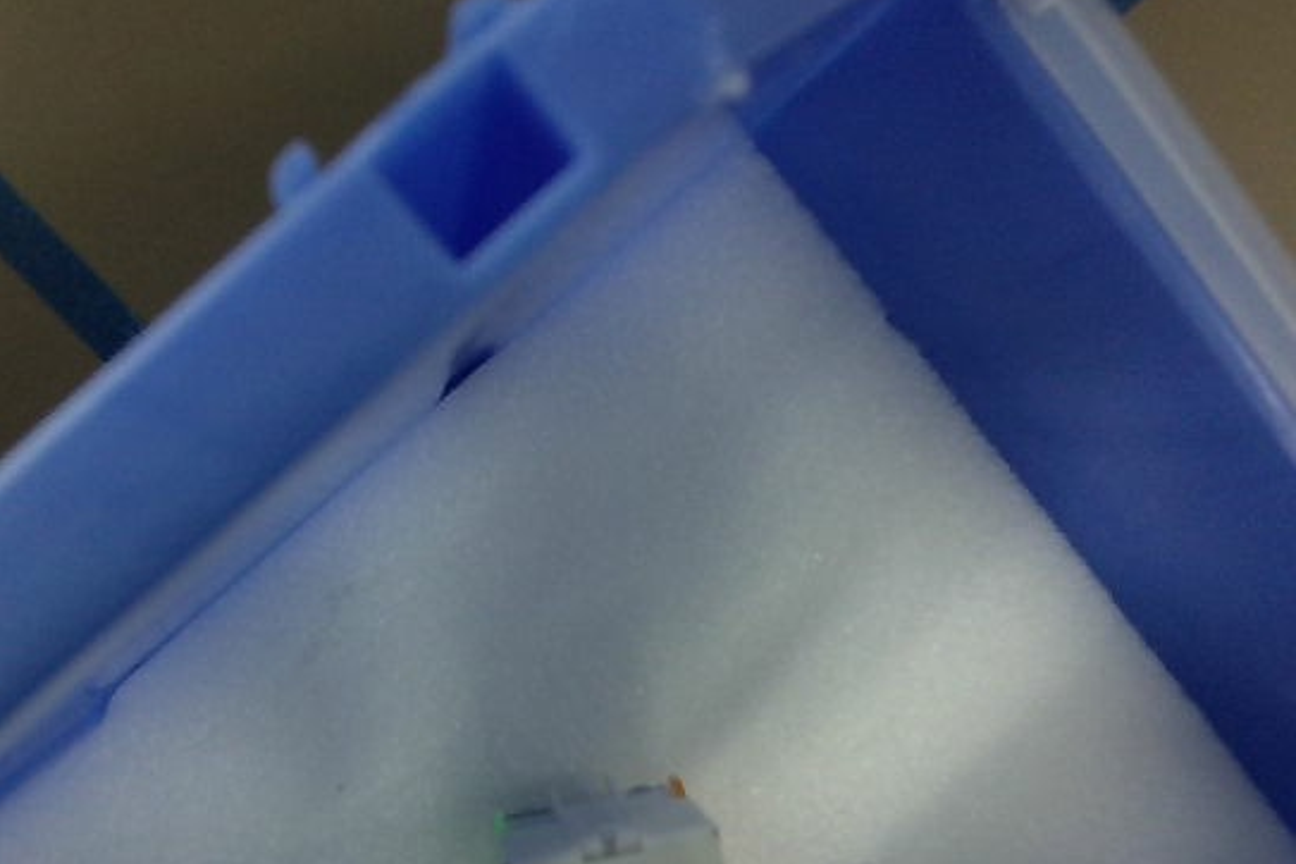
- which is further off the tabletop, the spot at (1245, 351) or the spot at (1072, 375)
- The spot at (1245, 351)
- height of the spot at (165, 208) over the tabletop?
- Approximately 0.0 cm
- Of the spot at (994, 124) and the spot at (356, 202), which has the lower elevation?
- The spot at (994, 124)
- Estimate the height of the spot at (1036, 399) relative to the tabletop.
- Approximately 2.6 cm
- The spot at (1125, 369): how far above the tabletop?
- Approximately 4.7 cm
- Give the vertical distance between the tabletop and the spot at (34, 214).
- Approximately 0.0 cm
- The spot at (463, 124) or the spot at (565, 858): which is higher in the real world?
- The spot at (463, 124)
